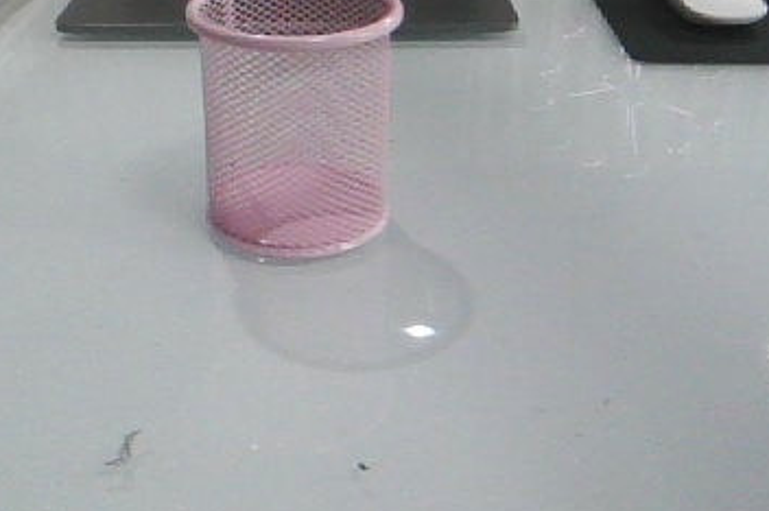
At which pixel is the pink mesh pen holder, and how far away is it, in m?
(298, 62), 0.415 m
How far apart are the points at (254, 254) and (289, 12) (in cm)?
11.4
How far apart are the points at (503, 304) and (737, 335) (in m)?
0.086
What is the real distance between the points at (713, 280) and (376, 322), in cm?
13.9
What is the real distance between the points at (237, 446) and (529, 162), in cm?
24.2
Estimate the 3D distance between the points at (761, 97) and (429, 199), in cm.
23.1
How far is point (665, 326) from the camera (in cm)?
40.5
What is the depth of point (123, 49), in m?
0.687
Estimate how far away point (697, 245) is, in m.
0.458
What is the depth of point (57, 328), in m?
0.407
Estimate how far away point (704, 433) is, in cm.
35.0
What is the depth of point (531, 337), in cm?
39.9
